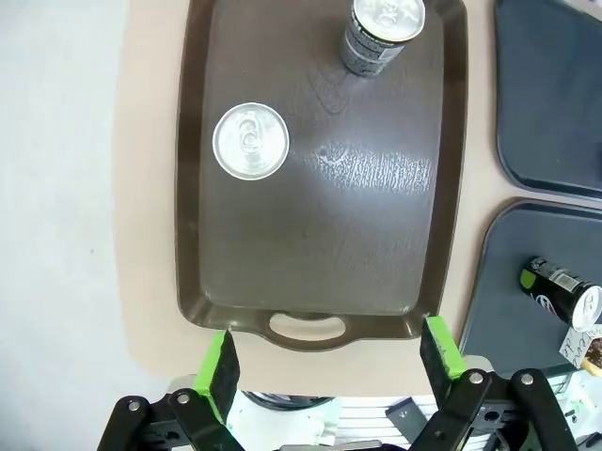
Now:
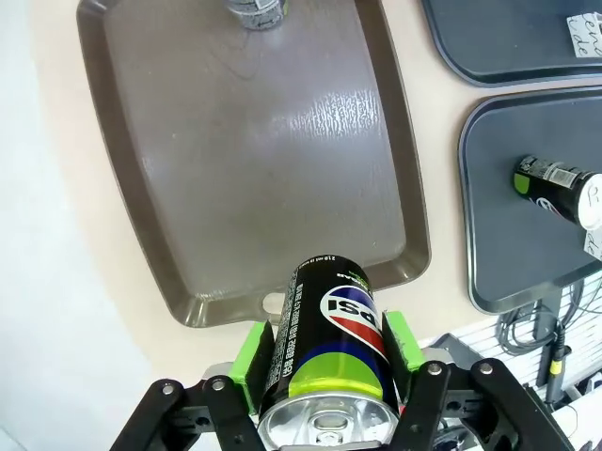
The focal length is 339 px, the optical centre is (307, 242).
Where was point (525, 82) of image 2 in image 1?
[555, 193]
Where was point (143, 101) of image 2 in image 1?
[228, 94]
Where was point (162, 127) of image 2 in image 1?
hidden
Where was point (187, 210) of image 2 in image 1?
[231, 212]
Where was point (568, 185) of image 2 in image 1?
[570, 289]
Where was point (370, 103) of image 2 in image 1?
[427, 173]
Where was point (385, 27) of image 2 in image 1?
[463, 113]
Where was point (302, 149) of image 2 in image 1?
[357, 193]
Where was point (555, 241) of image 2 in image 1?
[538, 338]
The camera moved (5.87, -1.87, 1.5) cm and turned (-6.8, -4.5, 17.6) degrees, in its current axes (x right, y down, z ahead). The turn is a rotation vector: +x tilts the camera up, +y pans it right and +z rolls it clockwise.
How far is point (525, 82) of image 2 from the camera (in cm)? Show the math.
Match in image 1: (555, 193)
Lens distortion: too large to triangulate
Depth by eye: about 29.1 cm
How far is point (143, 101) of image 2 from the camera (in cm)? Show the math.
Match in image 1: (228, 94)
Lens distortion: too large to triangulate
Depth by eye: about 29.0 cm
